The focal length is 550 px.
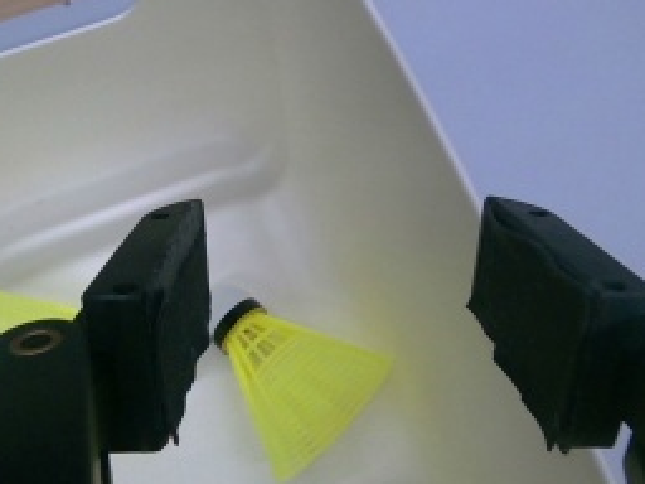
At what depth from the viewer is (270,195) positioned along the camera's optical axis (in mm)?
275

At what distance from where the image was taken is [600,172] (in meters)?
0.302

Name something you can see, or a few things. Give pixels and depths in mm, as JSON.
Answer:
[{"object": "yellow shuttlecock", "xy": [301, 379], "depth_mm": 225}]

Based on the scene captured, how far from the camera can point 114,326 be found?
0.242ft

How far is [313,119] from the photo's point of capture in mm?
292

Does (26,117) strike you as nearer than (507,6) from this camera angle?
Yes

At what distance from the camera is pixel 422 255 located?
27.6 centimetres

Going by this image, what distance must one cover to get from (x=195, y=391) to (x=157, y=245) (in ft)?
0.562

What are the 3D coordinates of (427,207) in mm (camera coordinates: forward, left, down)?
(285, -54, -17)

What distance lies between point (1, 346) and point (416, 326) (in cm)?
21.5

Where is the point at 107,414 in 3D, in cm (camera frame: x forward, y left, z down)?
(7.6, 3.1, 2.5)

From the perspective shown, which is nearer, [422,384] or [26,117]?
[26,117]

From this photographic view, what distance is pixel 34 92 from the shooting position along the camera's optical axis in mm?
214

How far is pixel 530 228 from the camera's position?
0.094 meters

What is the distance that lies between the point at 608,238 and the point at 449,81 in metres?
0.119

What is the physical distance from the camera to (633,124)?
0.314 meters

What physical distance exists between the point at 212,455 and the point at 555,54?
287mm

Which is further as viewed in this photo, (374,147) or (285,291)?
(374,147)
